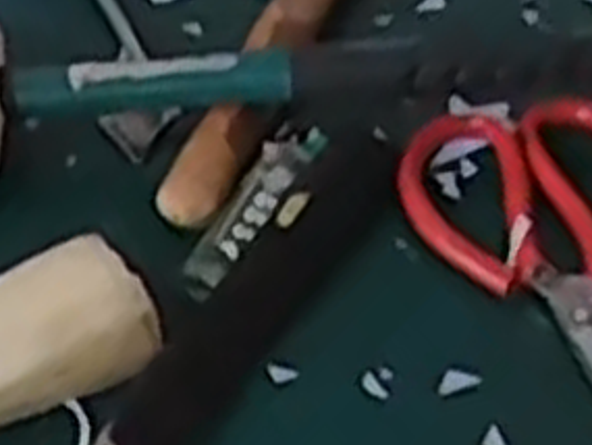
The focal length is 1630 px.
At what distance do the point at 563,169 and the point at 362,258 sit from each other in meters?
0.076

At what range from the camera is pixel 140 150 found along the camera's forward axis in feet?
1.876

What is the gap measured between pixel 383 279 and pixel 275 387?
0.059 m

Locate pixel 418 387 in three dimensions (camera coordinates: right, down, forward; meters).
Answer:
(0.037, 0.050, 0.498)

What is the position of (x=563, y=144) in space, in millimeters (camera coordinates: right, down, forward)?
(91, -26, 561)

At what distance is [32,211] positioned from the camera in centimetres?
55.3

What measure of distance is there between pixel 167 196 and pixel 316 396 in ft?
0.300

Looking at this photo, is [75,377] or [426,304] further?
[426,304]

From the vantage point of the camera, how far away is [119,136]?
58.0 cm

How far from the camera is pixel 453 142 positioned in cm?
59.2

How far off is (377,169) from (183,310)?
9.1 centimetres

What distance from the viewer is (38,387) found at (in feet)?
1.527

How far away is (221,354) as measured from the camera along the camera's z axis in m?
0.492

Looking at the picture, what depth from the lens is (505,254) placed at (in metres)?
0.526

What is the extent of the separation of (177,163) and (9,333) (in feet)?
0.360

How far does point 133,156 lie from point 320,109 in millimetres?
68

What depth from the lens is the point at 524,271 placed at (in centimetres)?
52.3

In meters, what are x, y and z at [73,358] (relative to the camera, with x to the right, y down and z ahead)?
(-0.064, 0.039, 0.466)

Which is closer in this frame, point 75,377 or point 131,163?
point 75,377

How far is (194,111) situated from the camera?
0.575m
